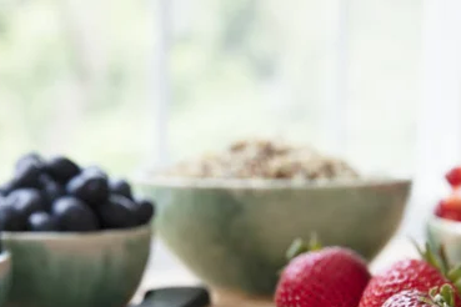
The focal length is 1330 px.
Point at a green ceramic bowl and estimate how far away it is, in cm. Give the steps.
Location: (267, 222)
Edges: (155, 227), (402, 212)
Span in the image = sqrt((402 - 155)^2 + (227 - 212)^2) = 247 px
Actual span ≈ 12.1 cm
Distance from the camera = focal length * actual span / span in the image = 1330 * 12.1 / 247 = 65.2 cm
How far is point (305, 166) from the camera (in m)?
0.664
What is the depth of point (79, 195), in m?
0.562
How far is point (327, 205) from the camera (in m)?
0.641
